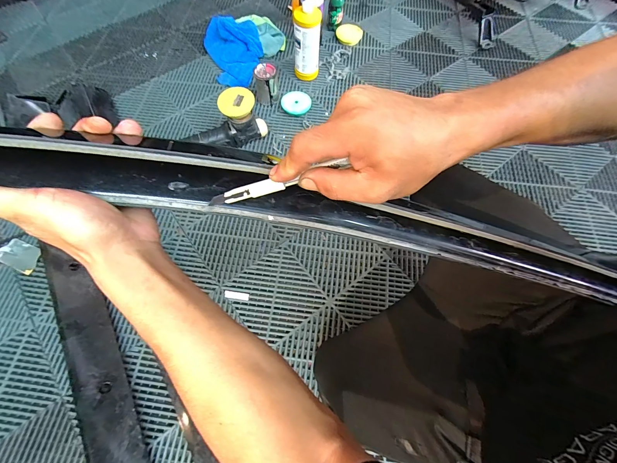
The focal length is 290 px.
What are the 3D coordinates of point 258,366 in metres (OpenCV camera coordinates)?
(-0.040, 0.108, 0.229)

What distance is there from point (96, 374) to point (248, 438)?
1.966ft

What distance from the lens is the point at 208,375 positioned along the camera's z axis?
215mm

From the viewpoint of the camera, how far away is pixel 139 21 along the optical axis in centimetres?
112.4

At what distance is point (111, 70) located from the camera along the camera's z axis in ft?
3.349

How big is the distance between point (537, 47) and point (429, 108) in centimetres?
131.6

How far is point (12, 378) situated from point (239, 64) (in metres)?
1.069

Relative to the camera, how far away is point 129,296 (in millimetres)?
218

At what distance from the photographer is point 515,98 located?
208mm

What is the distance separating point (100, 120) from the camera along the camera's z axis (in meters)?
0.236

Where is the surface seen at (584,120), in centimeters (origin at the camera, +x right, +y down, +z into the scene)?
(21.4, -8.6, 22.1)

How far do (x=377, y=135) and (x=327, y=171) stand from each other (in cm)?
4.9

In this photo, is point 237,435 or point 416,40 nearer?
point 237,435

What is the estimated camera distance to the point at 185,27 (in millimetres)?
1111

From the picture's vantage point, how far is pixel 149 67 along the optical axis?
1.029 metres

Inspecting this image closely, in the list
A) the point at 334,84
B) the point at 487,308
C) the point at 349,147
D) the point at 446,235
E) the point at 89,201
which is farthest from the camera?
the point at 334,84

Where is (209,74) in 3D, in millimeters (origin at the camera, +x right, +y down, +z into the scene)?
(-350, -553, 1007)

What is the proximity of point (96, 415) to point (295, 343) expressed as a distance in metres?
0.413

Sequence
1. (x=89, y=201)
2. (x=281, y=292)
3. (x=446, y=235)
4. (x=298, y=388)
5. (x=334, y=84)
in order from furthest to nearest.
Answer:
1. (x=334, y=84)
2. (x=281, y=292)
3. (x=446, y=235)
4. (x=298, y=388)
5. (x=89, y=201)

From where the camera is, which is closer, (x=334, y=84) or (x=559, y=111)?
(x=559, y=111)

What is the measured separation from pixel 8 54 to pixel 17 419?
1225mm

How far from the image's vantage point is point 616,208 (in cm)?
80.6
